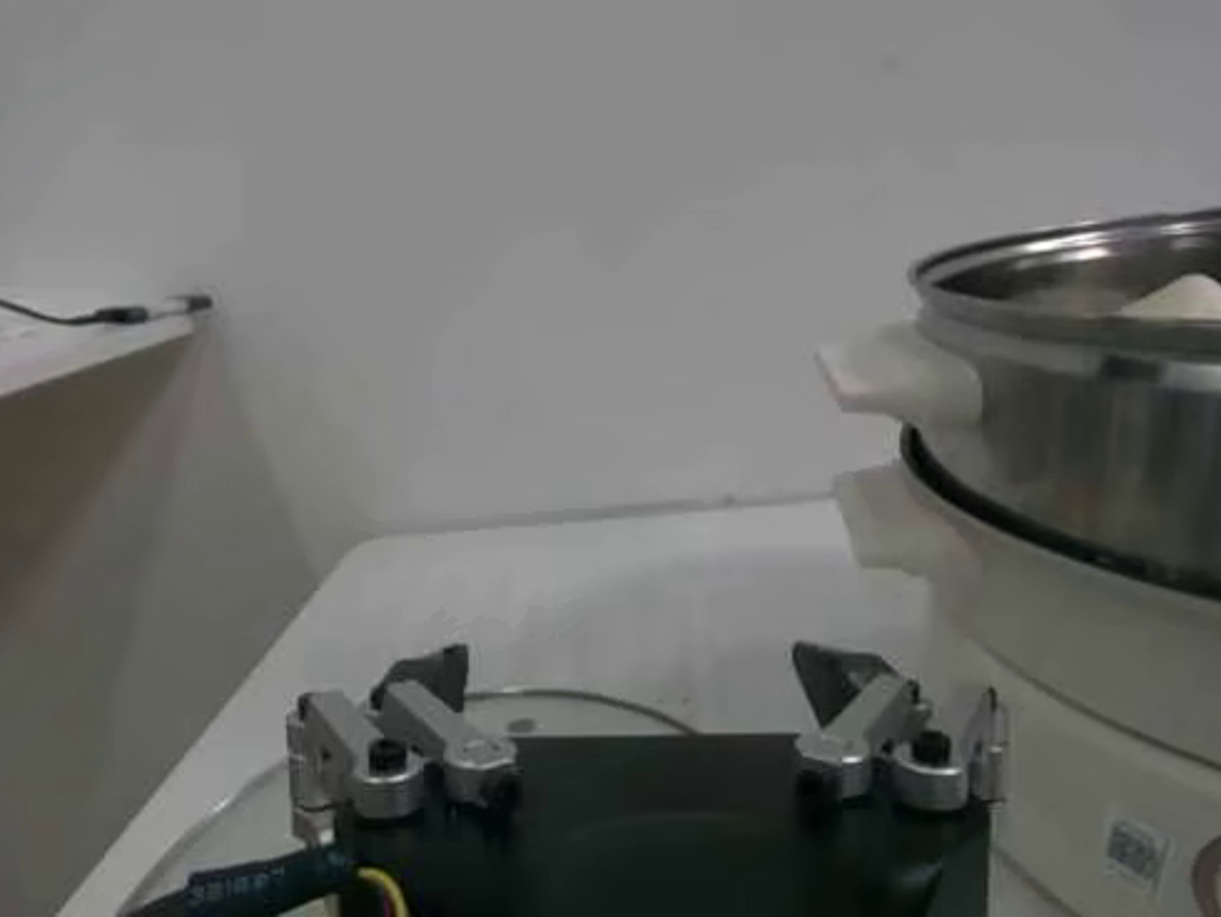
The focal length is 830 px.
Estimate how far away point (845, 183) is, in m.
0.617
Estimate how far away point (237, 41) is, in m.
0.632
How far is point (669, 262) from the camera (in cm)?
65.0
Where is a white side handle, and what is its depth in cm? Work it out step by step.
Pixel: (895, 377)
Opposite edges: (826, 380), (976, 372)
Apparent size = √((976 - 826)² + (380 - 372)²) = 150 px
Actual size ≈ 5.1 cm
Depth = focal length · actual size / apparent size = 830 · 5.1 / 150 = 28.2 cm
